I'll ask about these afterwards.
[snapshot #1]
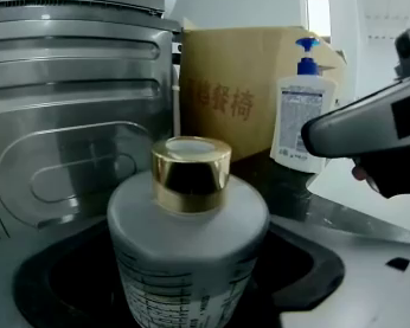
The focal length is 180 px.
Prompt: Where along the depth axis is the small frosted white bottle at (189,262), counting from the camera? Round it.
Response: Approx. 7 centimetres

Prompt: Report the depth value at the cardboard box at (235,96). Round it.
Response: Approx. 52 centimetres

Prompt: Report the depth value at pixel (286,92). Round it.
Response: Approx. 25 centimetres

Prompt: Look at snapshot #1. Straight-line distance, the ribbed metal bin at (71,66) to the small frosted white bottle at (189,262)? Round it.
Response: Approx. 39 centimetres

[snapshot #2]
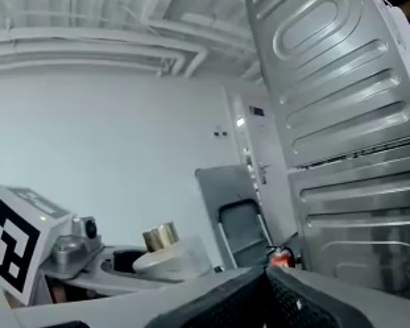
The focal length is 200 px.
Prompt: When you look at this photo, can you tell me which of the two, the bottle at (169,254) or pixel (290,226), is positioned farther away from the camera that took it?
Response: Pixel (290,226)

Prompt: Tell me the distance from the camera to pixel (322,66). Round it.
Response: Approx. 50 centimetres

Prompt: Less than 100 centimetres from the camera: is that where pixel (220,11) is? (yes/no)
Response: No

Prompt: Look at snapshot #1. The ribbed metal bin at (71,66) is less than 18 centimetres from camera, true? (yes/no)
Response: No

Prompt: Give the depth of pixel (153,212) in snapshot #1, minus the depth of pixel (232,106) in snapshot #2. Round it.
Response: -236 centimetres

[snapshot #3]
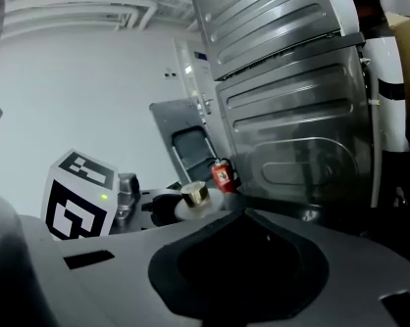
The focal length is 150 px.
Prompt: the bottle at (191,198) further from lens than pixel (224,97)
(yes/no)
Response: No

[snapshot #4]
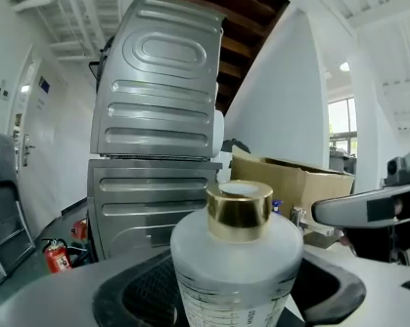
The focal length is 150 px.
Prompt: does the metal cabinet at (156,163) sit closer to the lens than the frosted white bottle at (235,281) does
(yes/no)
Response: No

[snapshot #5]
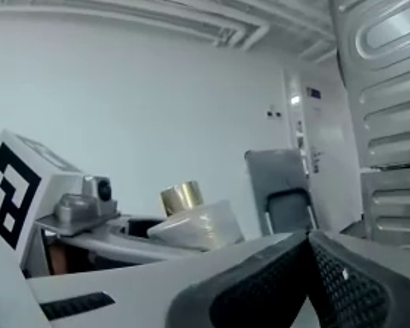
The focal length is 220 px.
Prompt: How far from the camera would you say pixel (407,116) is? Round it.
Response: Approx. 44 centimetres

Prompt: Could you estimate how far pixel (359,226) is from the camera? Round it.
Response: Approx. 226 centimetres

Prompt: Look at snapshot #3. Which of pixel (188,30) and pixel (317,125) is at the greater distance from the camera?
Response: Pixel (188,30)

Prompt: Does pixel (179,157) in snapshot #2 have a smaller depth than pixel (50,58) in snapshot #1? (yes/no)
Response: No

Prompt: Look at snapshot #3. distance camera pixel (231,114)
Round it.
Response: Approx. 53 centimetres

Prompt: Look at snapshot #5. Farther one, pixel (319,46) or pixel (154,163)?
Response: Pixel (319,46)

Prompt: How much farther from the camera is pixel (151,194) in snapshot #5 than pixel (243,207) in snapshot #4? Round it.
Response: 170 centimetres

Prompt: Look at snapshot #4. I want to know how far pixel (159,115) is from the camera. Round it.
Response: Approx. 55 centimetres

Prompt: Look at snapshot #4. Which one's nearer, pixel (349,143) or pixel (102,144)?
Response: Pixel (102,144)

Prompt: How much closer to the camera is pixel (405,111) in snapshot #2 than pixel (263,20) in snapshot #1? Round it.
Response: 54 centimetres

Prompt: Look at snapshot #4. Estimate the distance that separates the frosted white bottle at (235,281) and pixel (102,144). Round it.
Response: Approx. 59 centimetres

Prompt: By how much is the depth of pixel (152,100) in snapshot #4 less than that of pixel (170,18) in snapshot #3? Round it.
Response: 110 centimetres

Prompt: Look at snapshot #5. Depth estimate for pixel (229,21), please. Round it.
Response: Approx. 178 centimetres

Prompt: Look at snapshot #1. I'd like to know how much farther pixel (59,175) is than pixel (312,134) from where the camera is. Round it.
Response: Approx. 22 centimetres

